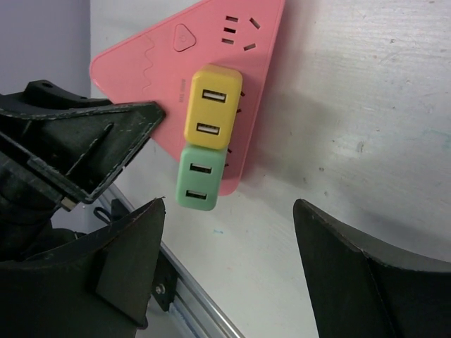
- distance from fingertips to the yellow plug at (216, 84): 6.4 centimeters.
